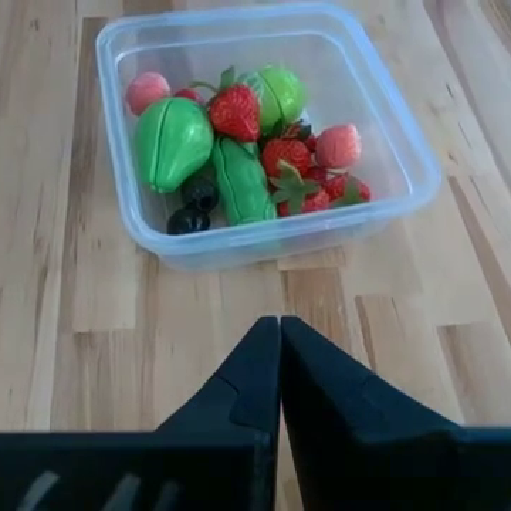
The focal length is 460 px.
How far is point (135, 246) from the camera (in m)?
0.29
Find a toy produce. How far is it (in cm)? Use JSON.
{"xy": [277, 175], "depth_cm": 30.3}
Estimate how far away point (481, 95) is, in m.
0.38
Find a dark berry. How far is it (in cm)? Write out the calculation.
Location: (189, 220)
Opposite edges: (168, 220), (209, 220)
Span in pixels = 209 − 168 = 41 px
Real span ≈ 2.6 cm
Depth = focal length × real span ÷ span in pixels = 460 × 2.6 ÷ 41 = 29.2 cm
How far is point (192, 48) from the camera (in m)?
0.31
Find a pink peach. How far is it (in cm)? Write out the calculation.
Location: (337, 155)
Opposite edges: (337, 125), (337, 168)
Span in pixels = 168 − 125 = 43 px
Real span ≈ 2.8 cm
Depth = focal length × real span ÷ span in pixels = 460 × 2.8 ÷ 43 = 30.0 cm
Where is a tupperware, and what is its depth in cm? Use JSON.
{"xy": [305, 37], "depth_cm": 32.2}
